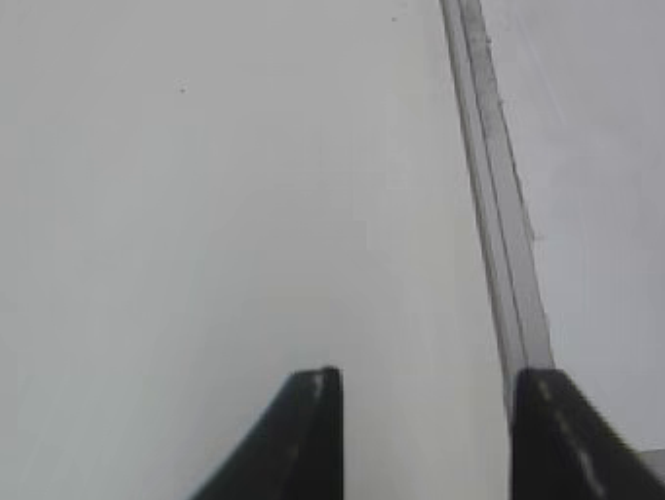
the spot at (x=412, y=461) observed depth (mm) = 356
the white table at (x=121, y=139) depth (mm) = 467
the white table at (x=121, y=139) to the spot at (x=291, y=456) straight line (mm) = 390
